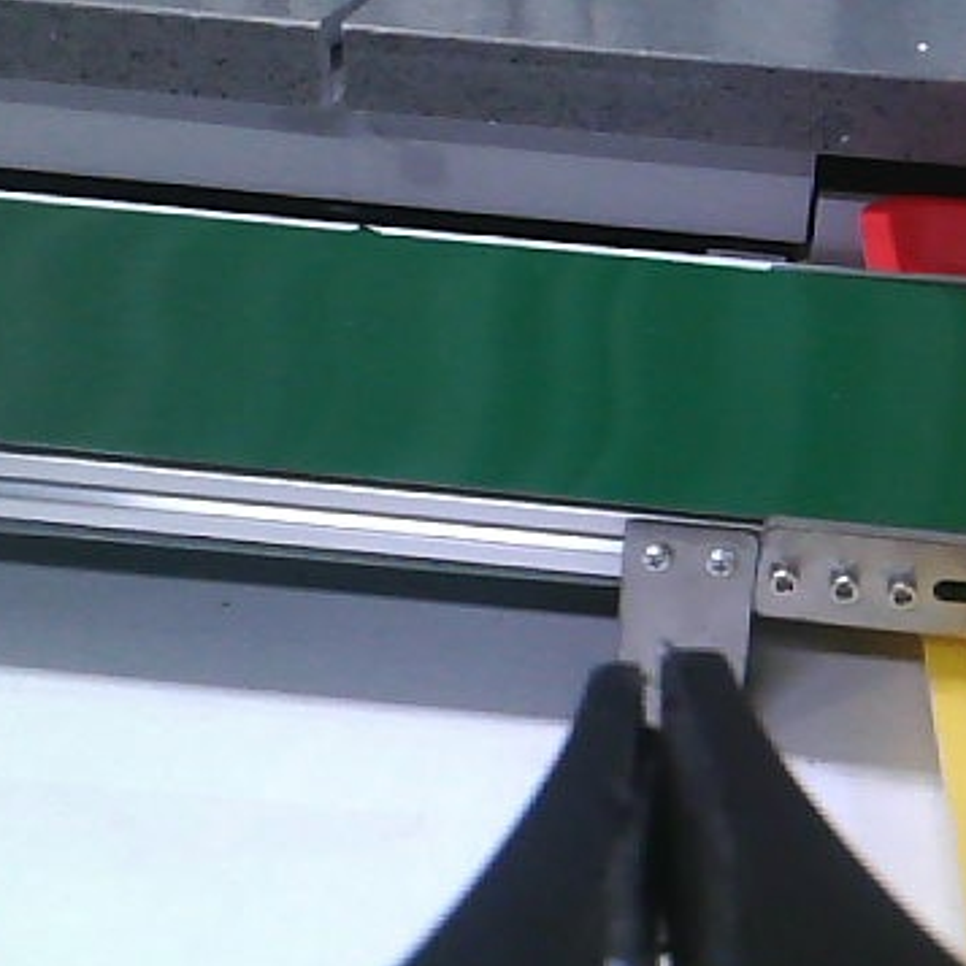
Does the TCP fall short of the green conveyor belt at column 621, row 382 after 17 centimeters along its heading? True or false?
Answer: True
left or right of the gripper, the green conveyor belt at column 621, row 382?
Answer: left
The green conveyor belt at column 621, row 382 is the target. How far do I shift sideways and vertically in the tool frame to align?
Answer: Left 1.2 centimeters / down 5.8 centimeters
